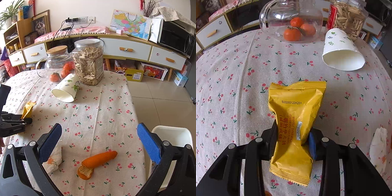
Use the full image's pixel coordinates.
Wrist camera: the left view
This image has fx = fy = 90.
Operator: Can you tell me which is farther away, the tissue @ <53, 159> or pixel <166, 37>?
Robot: pixel <166, 37>
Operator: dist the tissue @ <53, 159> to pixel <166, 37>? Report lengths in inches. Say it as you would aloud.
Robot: thirty-nine inches
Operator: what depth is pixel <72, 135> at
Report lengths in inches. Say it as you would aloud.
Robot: eight inches
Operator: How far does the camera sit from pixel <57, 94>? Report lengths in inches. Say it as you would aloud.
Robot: eleven inches
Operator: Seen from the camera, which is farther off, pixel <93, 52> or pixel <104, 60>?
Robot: pixel <104, 60>
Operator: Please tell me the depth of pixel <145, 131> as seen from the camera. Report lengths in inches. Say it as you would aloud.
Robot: three inches
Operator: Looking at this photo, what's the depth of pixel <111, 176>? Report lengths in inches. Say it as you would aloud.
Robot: five inches
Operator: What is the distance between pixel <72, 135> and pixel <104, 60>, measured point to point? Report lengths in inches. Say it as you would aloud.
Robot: thirty-four inches
